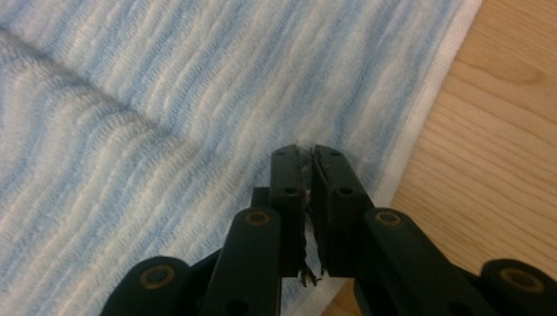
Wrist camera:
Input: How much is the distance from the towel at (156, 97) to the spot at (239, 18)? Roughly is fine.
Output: 4 centimetres
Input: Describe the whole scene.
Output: A striped cloth is spread over a surface with a wood-grain look, with a fold or crease running across its left side. A robot gripper reaches in from the bottom of the view, with its fingers close together over the cloth near its edge.
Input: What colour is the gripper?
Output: The gripper is black.
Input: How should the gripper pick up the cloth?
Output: Pinch an edge and lift gently.
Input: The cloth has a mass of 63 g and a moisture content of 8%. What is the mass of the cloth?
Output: 63 g
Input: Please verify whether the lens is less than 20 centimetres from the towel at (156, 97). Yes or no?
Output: Yes
